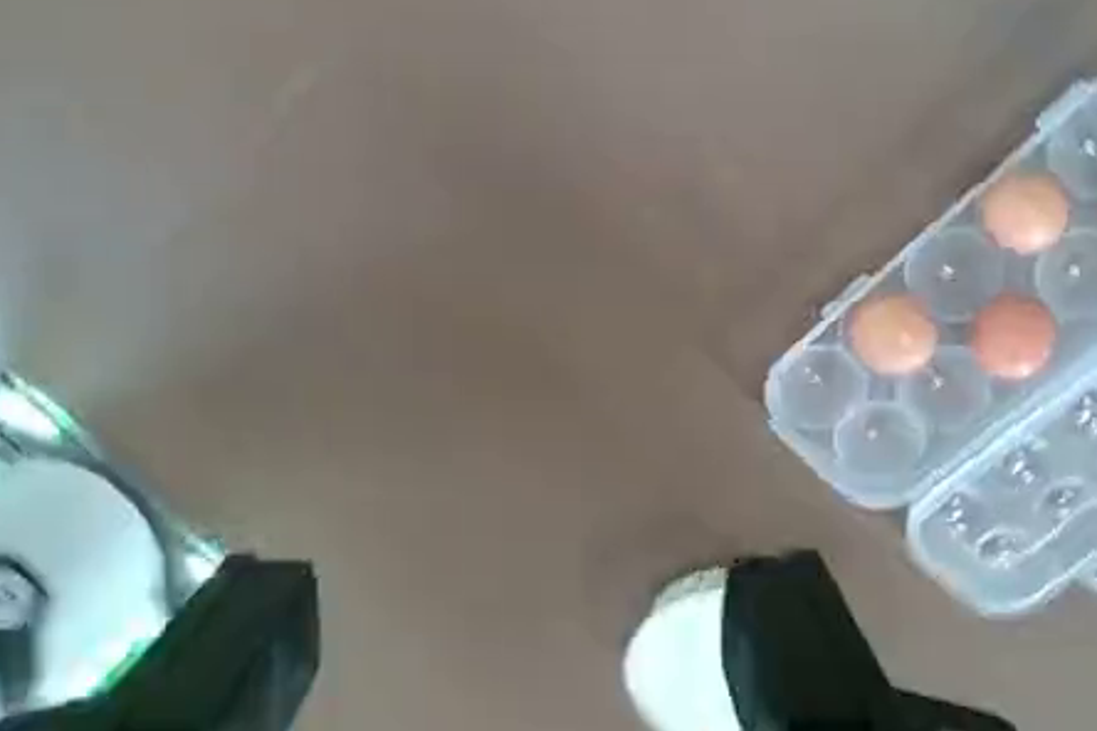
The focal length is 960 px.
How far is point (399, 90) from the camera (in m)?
0.548
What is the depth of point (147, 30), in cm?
55.7
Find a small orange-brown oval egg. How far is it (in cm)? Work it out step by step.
Position in the image: (1011, 334)
Endpoints: (1002, 379), (1022, 297)
Apparent span = √((1022 − 1002)² + (379 − 297)²) = 84 px
Real span ≈ 4.4 cm
Distance = focal length × real span ÷ apparent span = 960 × 4.4 ÷ 84 = 50.3 cm
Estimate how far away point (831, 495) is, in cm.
58.1
